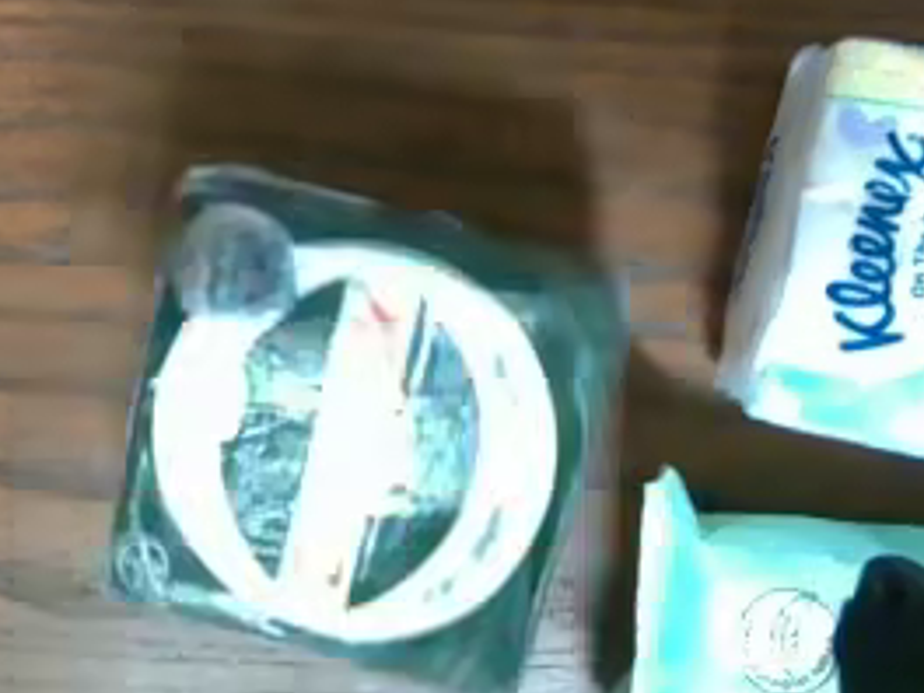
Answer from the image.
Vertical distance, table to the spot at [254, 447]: 2.4 centimeters
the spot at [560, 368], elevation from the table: 2.5 centimeters
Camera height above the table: 18.2 centimeters
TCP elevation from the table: 8.8 centimeters
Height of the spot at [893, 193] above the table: 2.9 centimeters
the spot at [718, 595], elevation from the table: 2.7 centimeters
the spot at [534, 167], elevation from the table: 0.0 centimeters
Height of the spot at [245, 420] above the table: 2.4 centimeters
